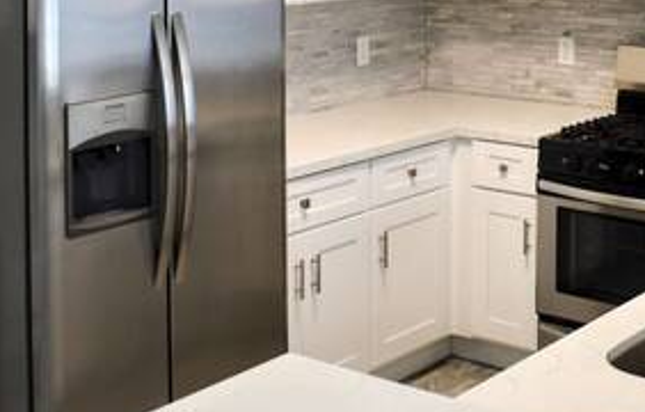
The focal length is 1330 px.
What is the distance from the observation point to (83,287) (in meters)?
3.17

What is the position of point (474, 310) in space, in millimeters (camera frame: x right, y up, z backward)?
(544, -372, -4727)

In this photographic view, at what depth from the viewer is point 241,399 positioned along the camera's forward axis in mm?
1593

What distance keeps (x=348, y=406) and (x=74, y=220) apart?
66.9 inches

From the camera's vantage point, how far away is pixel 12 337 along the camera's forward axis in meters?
3.17

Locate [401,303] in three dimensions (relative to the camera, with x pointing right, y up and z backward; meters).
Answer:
(0.27, -0.33, -4.56)

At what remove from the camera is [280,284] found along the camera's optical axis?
144 inches

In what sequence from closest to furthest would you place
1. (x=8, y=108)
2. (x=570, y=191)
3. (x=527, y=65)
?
1. (x=8, y=108)
2. (x=570, y=191)
3. (x=527, y=65)

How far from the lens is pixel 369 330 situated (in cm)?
445

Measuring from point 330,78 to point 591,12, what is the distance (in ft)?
3.33

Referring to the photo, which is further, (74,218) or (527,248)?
(527,248)

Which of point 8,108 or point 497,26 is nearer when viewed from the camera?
point 8,108

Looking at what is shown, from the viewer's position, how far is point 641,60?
4.74 meters

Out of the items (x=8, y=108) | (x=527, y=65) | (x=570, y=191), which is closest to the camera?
(x=8, y=108)

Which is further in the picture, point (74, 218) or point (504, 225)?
point (504, 225)

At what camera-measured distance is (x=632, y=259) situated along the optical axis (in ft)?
13.6

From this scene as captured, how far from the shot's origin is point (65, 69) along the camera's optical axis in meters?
3.06

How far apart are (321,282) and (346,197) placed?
28 cm

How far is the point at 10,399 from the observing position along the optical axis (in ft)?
10.5

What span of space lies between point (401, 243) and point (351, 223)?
29cm

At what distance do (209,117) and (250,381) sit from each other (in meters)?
1.79

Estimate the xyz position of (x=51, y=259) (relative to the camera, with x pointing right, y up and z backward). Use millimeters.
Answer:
(-615, -122, -3093)

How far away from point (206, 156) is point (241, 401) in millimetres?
1858
